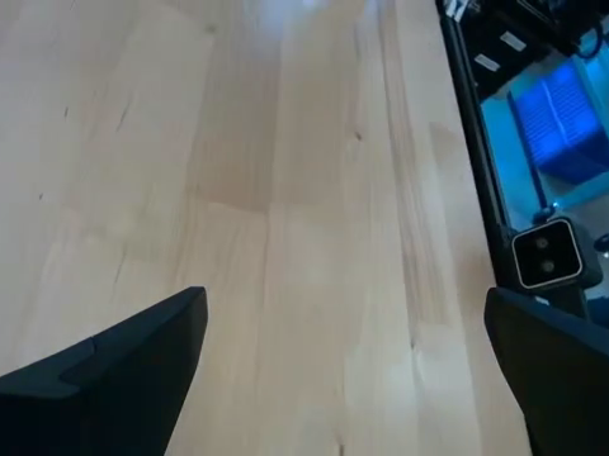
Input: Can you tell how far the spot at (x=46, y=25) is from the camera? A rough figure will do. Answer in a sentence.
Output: The estimated depth of the spot at (x=46, y=25) from the camera is 21cm.
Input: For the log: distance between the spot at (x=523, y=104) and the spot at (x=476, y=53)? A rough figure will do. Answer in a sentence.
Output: The distance from the spot at (x=523, y=104) to the spot at (x=476, y=53) is 218cm.
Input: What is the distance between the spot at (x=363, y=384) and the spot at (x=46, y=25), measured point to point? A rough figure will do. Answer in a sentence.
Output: Measured point to point, the spot at (x=363, y=384) and the spot at (x=46, y=25) are 24cm apart.
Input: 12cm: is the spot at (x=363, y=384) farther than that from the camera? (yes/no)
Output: Yes.
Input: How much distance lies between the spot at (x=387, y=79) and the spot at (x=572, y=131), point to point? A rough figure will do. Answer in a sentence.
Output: The distance from the spot at (x=387, y=79) to the spot at (x=572, y=131) is 224cm.
